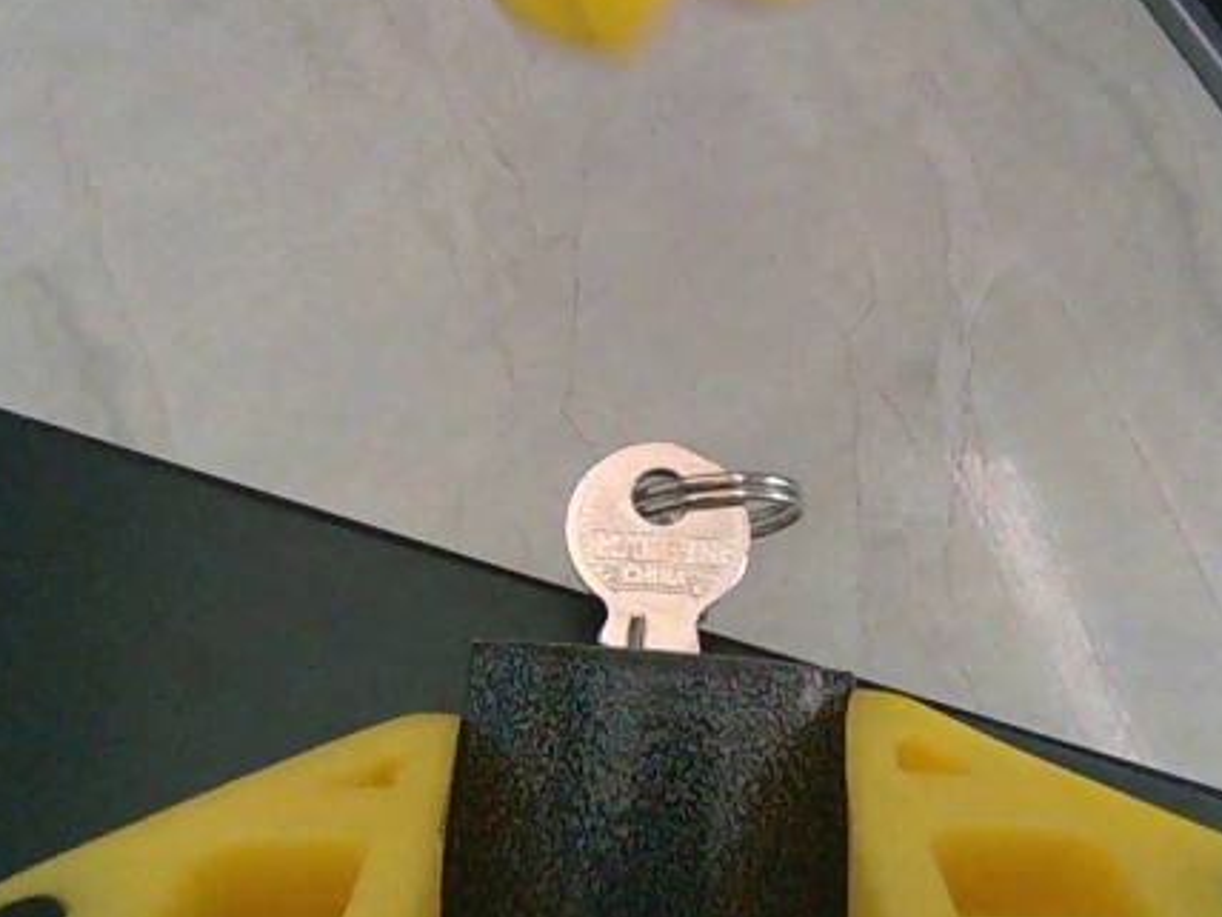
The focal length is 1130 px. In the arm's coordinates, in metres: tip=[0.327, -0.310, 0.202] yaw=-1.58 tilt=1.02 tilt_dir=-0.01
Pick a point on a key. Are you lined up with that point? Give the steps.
Key: at (660, 575)
Where the gripper would land if lowered straight down: (644, 773)
Offset right in the image: about 0.002 m
Offset up in the image: about 0.016 m
Image right, in the arm's axes = (cos(yaw), sin(yaw)) = (cos(-1.58), sin(-1.58)) = (-0.009, -1.000)
Image up, in the arm's axes = (-sin(yaw), cos(yaw)) = (1.000, -0.009)
Move = offset right * image right + offset up * image up = 0.002 * (-0.009, -1.000) + 0.016 * (1.000, -0.009) = (0.016, -0.002) m
Goal = tip + move = (0.327, -0.310) + (0.016, -0.002) = (0.343, -0.312) m
Length of the move = sqrt(0.016^2 + (-0.002)^2) = 0.016 m
Lined up (within 0.02 m)? 0.016 < 0.02, so yes
